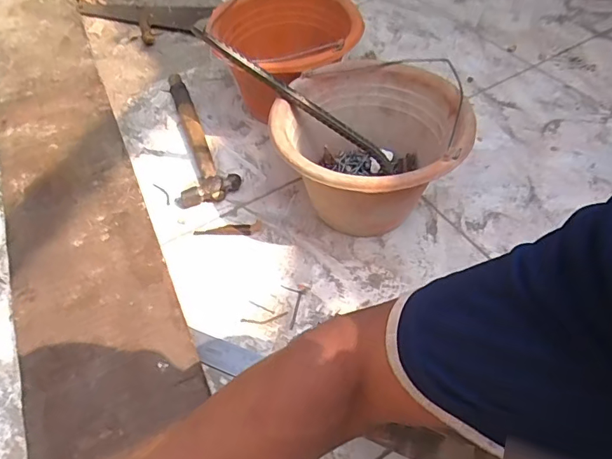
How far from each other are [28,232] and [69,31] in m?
0.517

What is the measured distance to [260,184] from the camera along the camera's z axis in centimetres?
76.2

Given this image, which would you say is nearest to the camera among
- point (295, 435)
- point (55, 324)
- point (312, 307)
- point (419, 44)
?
point (295, 435)

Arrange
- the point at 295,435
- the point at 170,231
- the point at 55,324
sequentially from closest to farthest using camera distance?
the point at 295,435 → the point at 55,324 → the point at 170,231

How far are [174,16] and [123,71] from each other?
0.773ft

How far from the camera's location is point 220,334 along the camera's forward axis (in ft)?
1.976

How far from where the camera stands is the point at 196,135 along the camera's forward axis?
2.616 ft

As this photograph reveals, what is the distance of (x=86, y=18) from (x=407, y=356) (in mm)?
1206

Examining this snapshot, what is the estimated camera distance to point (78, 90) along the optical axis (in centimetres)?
81.5

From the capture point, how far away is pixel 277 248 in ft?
2.242

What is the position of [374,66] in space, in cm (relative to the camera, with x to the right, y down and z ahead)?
(9.5, -22.9, 66.8)

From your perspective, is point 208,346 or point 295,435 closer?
point 295,435

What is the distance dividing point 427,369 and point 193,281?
1.495 feet

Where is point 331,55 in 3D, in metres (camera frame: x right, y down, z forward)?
(0.037, -0.258, 0.703)

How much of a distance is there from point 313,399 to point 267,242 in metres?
0.397

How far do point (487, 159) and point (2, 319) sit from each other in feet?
2.486

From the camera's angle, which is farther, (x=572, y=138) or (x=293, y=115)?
(x=572, y=138)

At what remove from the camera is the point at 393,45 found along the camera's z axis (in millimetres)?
996

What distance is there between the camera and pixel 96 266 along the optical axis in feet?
1.943

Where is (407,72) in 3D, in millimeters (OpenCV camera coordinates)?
(141, -220, 668)

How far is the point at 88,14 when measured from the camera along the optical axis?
1.138 m

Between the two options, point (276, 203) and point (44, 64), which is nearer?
point (276, 203)

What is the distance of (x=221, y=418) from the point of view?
33.0 centimetres
